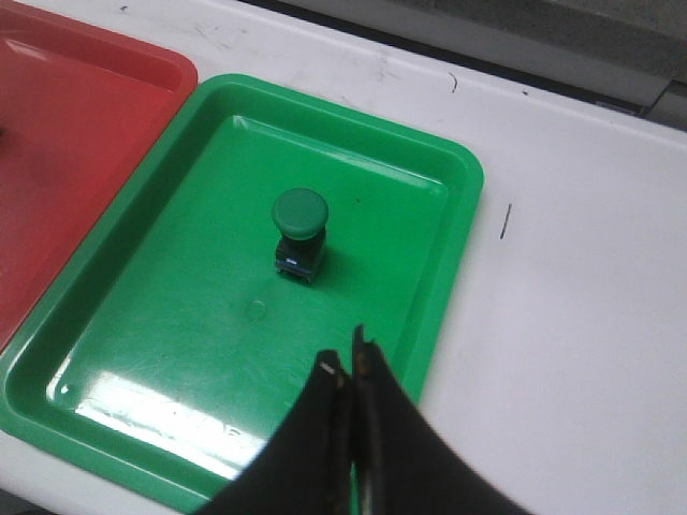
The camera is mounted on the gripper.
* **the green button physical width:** 4cm
